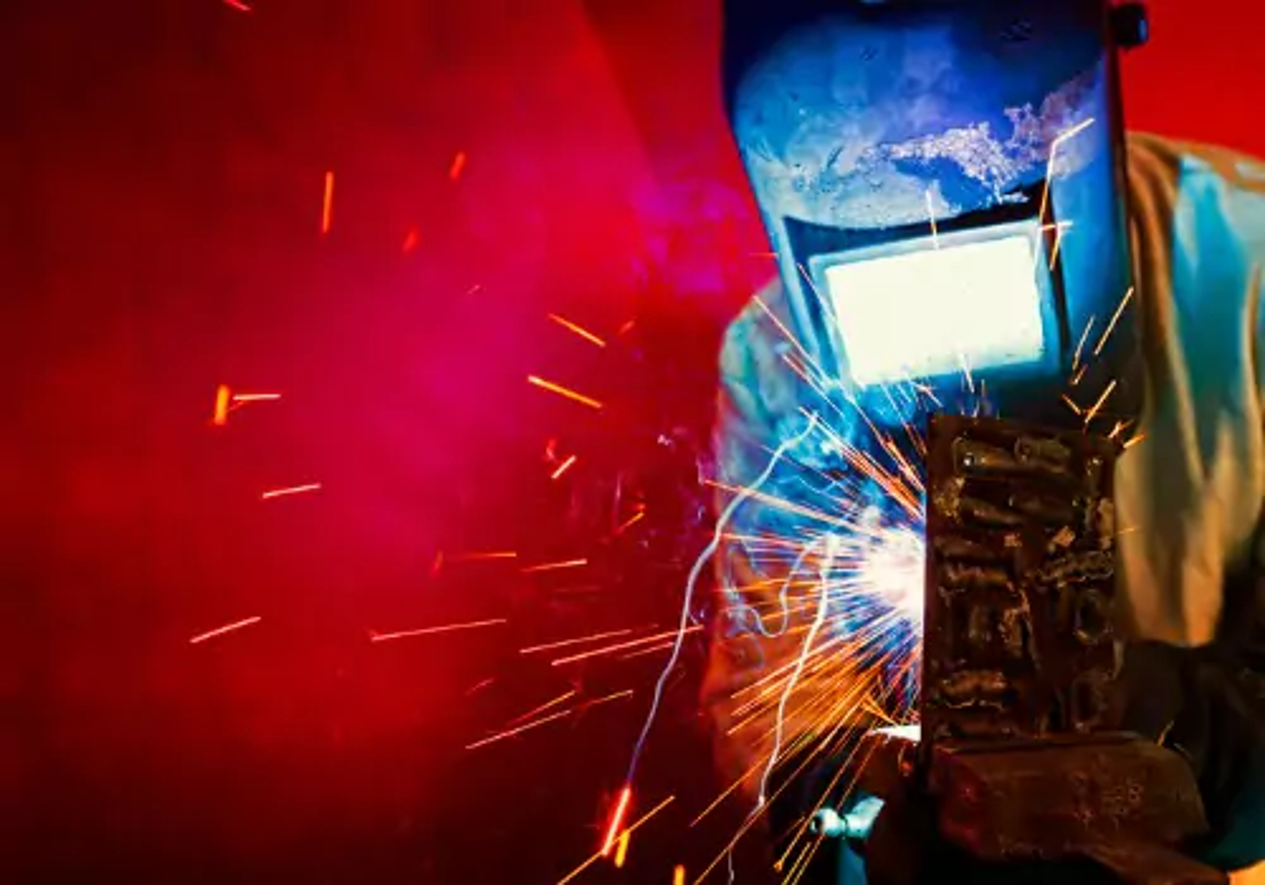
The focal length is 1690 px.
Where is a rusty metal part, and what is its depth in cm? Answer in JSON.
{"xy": [1018, 580], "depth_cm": 81.2}
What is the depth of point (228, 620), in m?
1.213
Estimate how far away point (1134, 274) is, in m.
0.940
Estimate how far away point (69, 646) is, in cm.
116.1
